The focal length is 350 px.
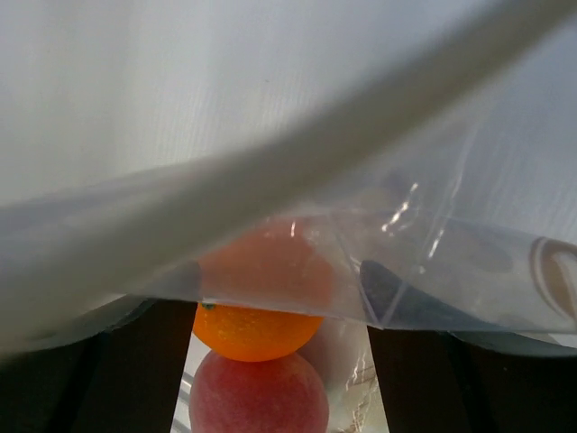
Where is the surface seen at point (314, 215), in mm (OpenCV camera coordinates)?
(14, -2, 197)

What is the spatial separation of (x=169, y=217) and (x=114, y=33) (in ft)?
0.43

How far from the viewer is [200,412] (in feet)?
0.53

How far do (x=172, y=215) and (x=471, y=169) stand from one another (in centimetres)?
18.4

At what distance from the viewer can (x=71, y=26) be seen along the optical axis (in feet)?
0.84

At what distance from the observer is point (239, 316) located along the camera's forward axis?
0.486ft

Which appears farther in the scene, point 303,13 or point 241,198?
point 241,198

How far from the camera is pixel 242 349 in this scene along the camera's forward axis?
151 millimetres

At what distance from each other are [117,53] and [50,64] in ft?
0.26

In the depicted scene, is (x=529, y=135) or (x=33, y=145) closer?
(x=529, y=135)

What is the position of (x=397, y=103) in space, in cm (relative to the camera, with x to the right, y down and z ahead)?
(5.2, -5.6, 16.8)

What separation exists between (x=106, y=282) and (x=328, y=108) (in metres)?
0.20

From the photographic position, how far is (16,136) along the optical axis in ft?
1.02

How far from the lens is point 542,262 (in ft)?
0.50

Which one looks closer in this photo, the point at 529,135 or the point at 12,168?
the point at 529,135

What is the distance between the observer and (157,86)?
0.23 metres

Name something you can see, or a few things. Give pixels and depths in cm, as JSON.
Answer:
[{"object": "pink-red fruit", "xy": [261, 392], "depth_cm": 15.8}]

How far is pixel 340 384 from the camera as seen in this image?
0.20m
